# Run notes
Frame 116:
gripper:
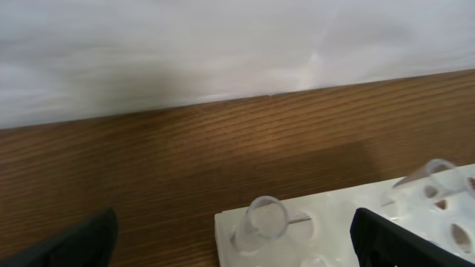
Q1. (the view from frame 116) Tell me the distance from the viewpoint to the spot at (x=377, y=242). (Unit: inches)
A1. 3.1 in

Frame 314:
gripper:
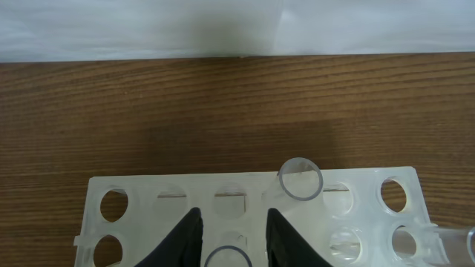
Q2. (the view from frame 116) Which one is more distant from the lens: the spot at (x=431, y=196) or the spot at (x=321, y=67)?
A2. the spot at (x=321, y=67)

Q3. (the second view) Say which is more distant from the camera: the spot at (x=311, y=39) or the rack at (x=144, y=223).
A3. the spot at (x=311, y=39)

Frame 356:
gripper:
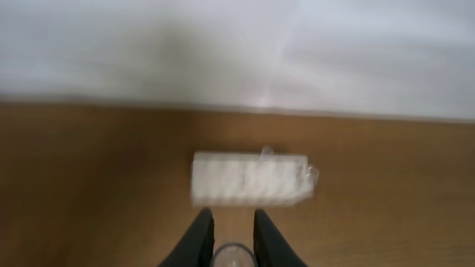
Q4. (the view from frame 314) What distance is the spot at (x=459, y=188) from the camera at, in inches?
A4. 8.6 in

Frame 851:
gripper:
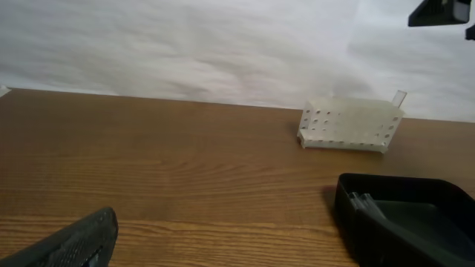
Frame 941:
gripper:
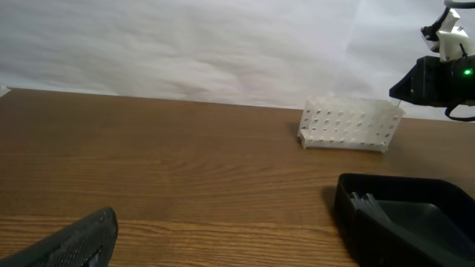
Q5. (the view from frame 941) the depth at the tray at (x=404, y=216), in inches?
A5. 13.3 in

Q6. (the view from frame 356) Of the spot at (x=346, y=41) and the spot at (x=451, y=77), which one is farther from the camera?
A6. the spot at (x=451, y=77)

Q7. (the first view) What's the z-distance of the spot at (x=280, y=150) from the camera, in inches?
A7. 10.0 in

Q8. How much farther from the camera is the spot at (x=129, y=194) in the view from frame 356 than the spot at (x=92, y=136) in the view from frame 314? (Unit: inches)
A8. 6.9 in

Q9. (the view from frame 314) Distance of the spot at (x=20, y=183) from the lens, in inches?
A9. 8.6 in

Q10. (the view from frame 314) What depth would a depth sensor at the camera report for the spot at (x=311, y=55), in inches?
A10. 10.5 in

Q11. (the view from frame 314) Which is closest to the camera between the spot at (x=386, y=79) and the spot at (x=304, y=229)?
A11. the spot at (x=304, y=229)

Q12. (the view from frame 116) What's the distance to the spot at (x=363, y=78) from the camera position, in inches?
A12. 11.9 in

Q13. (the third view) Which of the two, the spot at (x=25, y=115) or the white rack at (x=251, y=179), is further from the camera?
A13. the spot at (x=25, y=115)

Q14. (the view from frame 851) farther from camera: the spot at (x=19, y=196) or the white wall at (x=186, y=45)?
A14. the white wall at (x=186, y=45)

